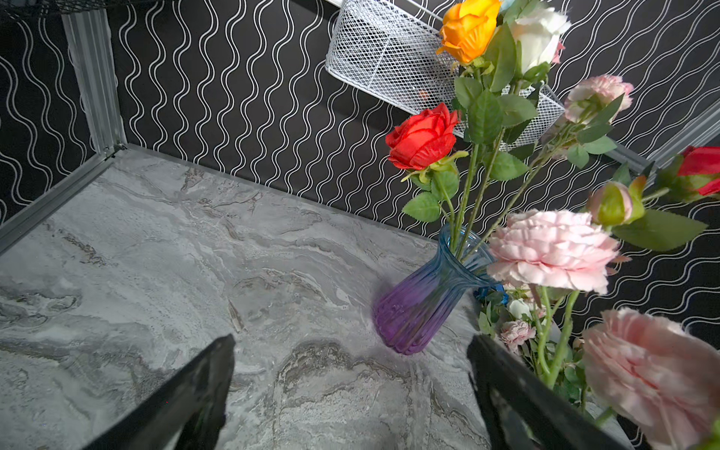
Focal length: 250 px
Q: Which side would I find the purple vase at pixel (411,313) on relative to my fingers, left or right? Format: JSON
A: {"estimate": "right"}
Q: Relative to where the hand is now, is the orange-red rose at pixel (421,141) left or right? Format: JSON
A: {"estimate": "right"}
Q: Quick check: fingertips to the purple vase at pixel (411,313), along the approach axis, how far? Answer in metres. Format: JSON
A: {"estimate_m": 0.231}
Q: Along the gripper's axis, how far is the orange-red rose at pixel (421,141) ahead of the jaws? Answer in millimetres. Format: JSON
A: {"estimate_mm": 198}
